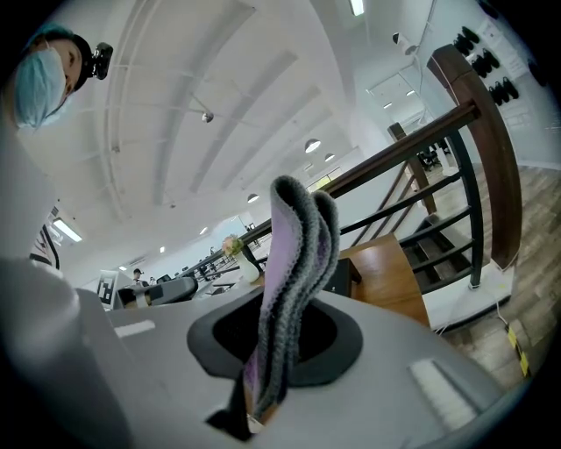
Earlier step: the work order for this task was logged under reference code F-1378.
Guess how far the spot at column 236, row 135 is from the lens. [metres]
3.52 metres

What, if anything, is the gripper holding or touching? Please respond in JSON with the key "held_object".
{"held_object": "folded purple and grey cloth"}

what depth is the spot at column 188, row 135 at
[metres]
2.66 metres

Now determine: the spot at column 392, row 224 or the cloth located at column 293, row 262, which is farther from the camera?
the spot at column 392, row 224

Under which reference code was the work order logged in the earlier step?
The work order was logged under reference code F-1378.

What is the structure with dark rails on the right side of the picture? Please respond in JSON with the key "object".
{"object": "staircase railing"}

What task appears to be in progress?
Handling a folded cloth

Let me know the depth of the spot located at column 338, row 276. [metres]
0.30 metres

